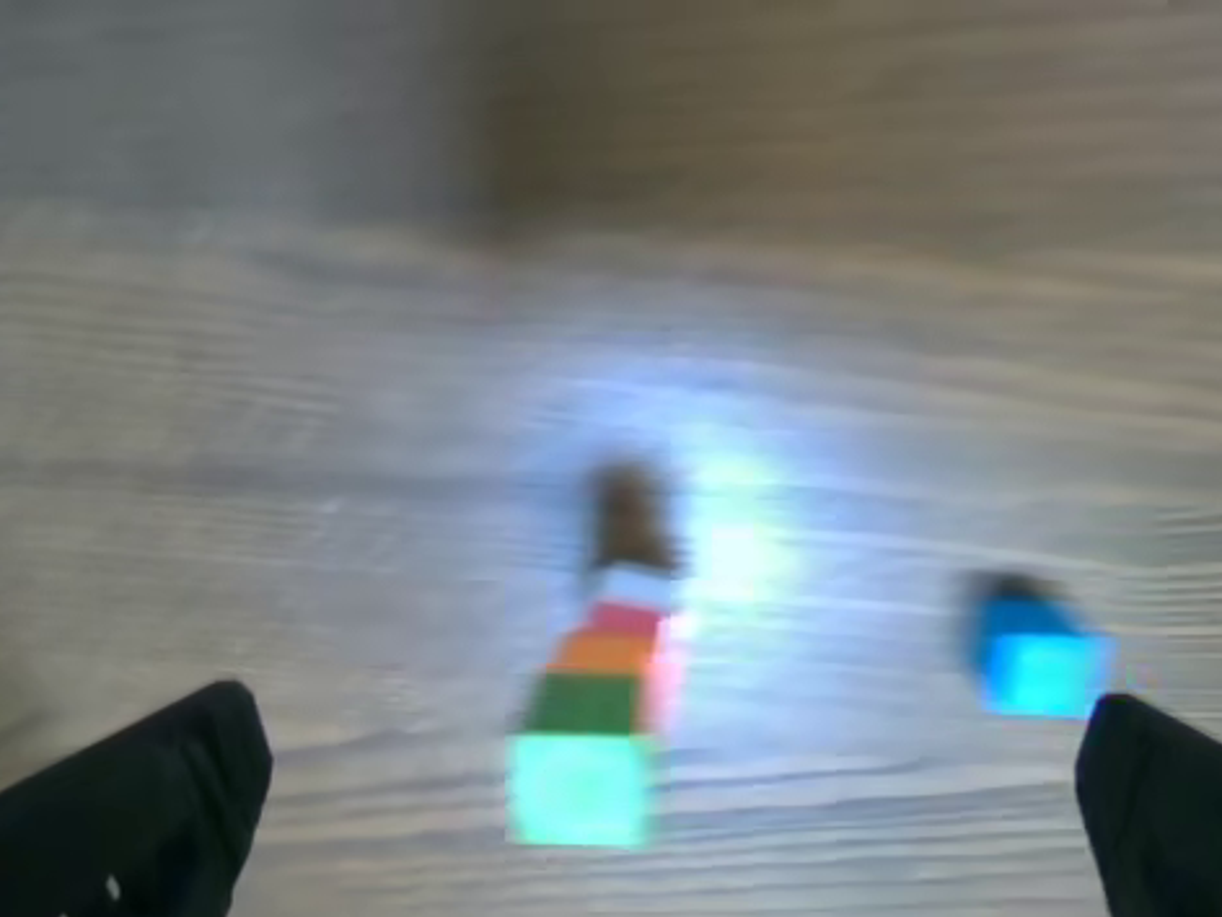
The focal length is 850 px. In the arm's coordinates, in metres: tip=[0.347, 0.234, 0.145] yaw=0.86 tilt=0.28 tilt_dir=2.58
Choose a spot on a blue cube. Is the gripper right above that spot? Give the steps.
Blue cube: at (1034, 664)
Going straight down, the gripper lands at: (697, 463)
Offset right in the picture ≈ 0.098 m
Offset up in the picture ≈ -0.051 m
Picture right, in the arm's axes = (cos(yaw), sin(yaw)) = (cos(0.86), sin(0.86)) = (0.652, 0.758)
Picture up, in the arm's axes = (-sin(yaw), cos(yaw)) = (-0.758, 0.652)
Move = offset right × picture right + offset up × picture up = 0.098 × (0.652, 0.758) + (-0.051) × (-0.758, 0.652) = (0.103, 0.041) m
New position = tip + move = (0.347, 0.234) + (0.103, 0.041) = (0.450, 0.275) m
Distance to move = √(0.103² + 0.041²) = 0.111 m
Lined up (within 0.02 m)? 0.111 ≥ 0.02, so no
